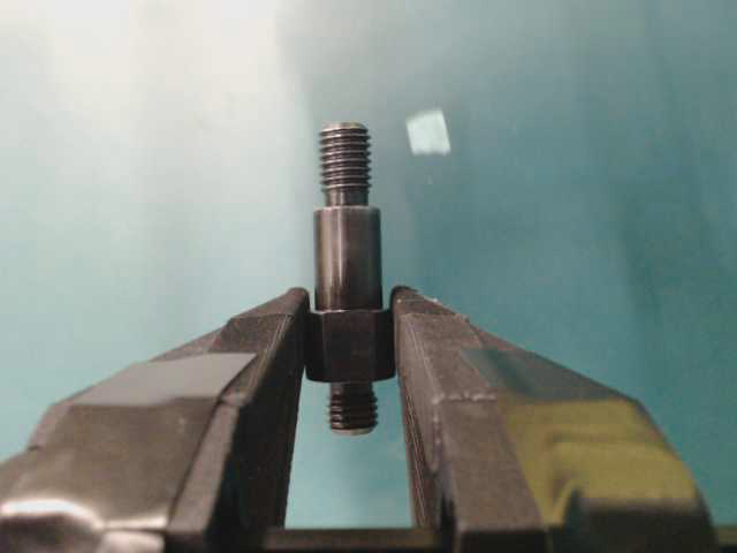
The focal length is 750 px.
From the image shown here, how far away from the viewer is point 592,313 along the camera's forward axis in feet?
0.691

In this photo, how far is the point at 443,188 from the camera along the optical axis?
221mm

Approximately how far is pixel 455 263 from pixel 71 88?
0.144 meters

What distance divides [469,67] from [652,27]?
0.180 ft

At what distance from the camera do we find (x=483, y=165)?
0.723ft

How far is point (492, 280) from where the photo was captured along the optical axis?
216mm

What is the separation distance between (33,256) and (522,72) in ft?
0.540

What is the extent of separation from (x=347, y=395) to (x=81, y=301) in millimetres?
120

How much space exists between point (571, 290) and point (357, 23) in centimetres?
10.8

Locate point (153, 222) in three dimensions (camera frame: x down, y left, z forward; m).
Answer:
(-0.020, 0.067, 0.238)

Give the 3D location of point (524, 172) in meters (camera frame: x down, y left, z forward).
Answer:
(-0.034, -0.047, 0.218)

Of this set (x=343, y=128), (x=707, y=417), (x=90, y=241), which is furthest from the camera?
(x=90, y=241)

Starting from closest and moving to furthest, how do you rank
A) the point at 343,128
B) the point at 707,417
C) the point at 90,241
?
1. the point at 343,128
2. the point at 707,417
3. the point at 90,241

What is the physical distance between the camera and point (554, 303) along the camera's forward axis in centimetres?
21.3

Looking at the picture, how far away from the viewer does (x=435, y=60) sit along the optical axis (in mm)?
233

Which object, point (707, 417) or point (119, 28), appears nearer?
point (707, 417)

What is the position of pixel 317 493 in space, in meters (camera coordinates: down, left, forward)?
(0.058, 0.013, 0.212)

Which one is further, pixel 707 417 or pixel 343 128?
pixel 707 417

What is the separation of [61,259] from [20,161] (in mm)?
39

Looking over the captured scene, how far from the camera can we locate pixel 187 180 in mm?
238

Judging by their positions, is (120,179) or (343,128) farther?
(120,179)

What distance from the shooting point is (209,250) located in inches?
9.15

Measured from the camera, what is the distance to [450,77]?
0.230 metres
